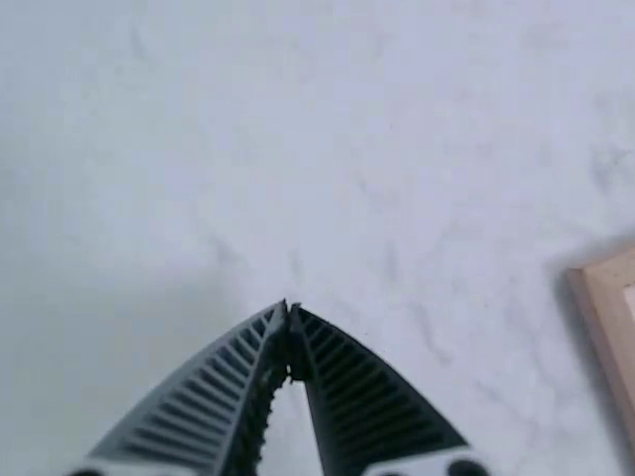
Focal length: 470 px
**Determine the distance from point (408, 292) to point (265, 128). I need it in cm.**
6.7

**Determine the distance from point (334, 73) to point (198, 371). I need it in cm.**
9.6

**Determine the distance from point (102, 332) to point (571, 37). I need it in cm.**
17.0

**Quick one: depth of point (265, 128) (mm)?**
146

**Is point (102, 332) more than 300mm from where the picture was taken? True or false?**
False.

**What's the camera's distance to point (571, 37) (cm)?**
14.5

